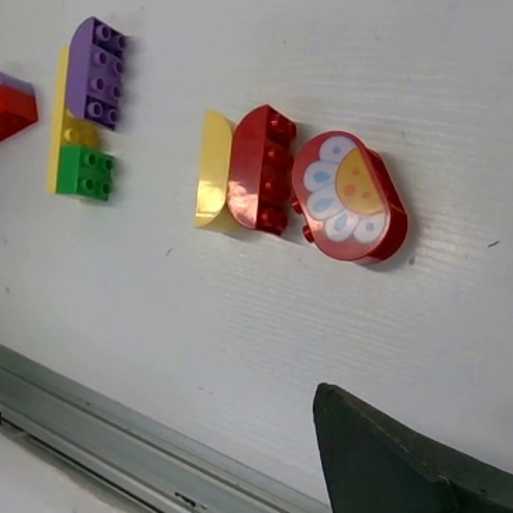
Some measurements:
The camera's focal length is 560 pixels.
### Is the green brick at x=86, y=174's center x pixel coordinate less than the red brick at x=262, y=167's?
yes

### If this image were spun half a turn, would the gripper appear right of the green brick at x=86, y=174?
no

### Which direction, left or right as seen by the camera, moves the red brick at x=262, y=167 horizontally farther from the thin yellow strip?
right

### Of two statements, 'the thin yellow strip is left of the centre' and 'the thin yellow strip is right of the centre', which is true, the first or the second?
the first

